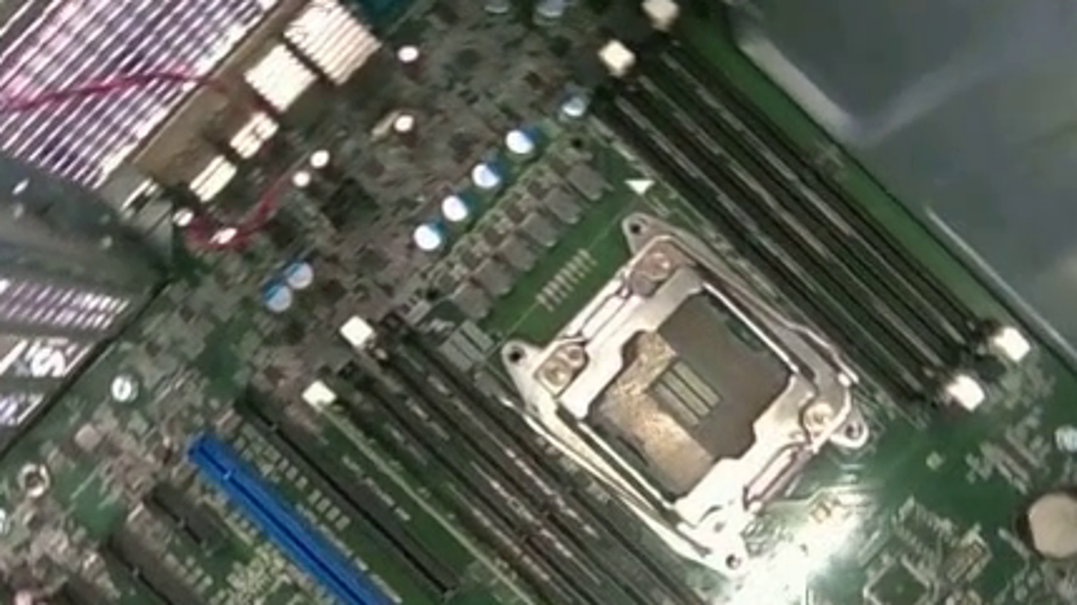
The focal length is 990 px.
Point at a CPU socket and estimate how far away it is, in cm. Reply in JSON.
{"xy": [684, 390], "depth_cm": 31.3}
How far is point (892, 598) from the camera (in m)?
0.31
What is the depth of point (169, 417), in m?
0.31
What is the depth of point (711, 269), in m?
0.31
